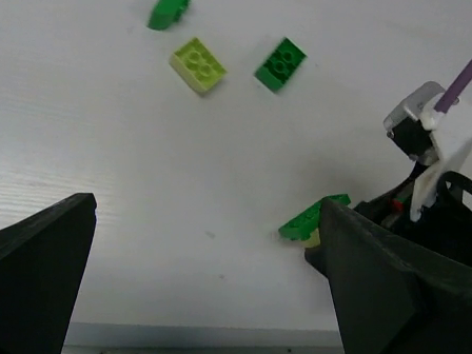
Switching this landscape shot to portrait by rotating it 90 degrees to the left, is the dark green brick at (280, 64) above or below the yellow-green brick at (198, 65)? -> Above
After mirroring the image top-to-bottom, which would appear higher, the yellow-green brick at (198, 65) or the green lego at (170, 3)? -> The yellow-green brick
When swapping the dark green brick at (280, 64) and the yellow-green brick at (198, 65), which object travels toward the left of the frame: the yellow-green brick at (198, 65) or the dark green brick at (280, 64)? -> The dark green brick
